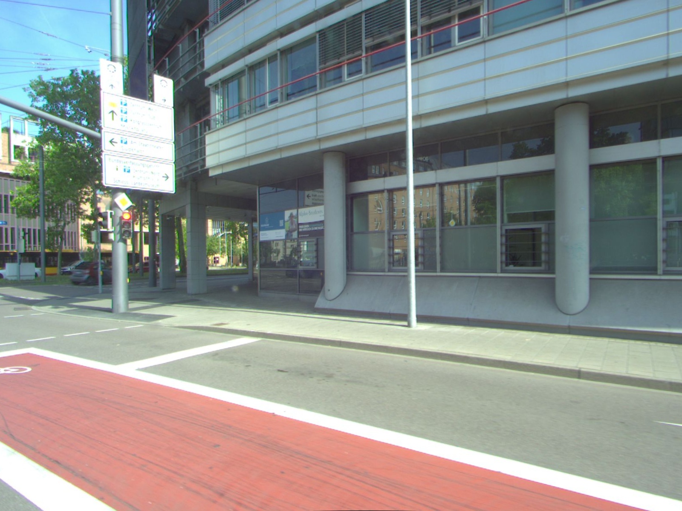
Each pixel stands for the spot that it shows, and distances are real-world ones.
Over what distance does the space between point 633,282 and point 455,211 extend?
22.3ft

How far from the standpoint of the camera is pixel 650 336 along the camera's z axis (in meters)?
6.99

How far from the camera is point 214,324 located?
10.4 metres

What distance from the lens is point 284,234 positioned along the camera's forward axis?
15.6 metres

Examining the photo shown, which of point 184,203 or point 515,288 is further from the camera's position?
point 184,203

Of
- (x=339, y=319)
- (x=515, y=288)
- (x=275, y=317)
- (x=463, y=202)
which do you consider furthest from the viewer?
(x=463, y=202)

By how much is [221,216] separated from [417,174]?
644 inches

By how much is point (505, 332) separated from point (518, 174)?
3462mm

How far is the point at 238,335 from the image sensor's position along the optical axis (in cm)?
934

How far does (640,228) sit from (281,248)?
441 inches

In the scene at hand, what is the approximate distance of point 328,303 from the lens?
37.8 feet

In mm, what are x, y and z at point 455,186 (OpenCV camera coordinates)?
(2856, -1667, 10370)

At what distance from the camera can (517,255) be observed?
1348 centimetres

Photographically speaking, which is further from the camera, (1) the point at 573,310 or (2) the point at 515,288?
(2) the point at 515,288

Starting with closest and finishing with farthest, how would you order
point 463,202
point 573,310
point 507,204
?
point 573,310 < point 507,204 < point 463,202

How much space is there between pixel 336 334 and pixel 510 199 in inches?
199

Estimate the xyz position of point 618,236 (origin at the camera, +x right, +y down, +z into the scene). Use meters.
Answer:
(5.57, -0.37, 8.11)

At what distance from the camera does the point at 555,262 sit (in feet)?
28.7

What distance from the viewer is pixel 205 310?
13.2 metres

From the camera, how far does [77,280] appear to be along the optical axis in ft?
92.1

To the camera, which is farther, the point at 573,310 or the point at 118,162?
the point at 118,162

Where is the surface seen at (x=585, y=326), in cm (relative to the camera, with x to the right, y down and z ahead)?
(457, 127, 756)

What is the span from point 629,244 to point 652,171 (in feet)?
4.67
